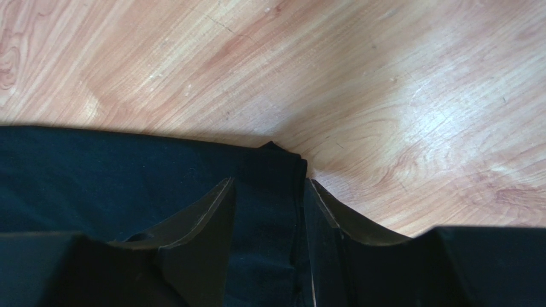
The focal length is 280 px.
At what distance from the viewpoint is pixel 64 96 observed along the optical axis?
0.679ft

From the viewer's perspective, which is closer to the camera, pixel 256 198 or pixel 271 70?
pixel 271 70

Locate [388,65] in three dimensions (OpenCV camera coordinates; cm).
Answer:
(5.7, -4.2, 13.1)

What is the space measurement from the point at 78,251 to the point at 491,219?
17.7 cm

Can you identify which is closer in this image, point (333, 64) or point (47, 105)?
point (333, 64)

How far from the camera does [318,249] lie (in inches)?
4.20

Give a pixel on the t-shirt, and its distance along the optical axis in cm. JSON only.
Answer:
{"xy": [128, 172], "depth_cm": 21.2}

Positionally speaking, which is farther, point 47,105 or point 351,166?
point 47,105

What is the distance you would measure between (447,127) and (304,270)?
12.7 centimetres

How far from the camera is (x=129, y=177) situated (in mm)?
213

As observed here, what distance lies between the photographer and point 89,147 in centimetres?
21.4

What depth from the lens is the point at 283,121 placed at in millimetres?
159

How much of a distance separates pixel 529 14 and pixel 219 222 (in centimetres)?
15.0

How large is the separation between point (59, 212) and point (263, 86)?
0.787 ft

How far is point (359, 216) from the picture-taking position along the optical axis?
0.091 meters

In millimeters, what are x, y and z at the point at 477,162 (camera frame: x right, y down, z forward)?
(102, 5, 134)

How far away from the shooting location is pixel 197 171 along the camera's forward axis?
0.622 ft

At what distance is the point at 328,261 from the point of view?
89 mm
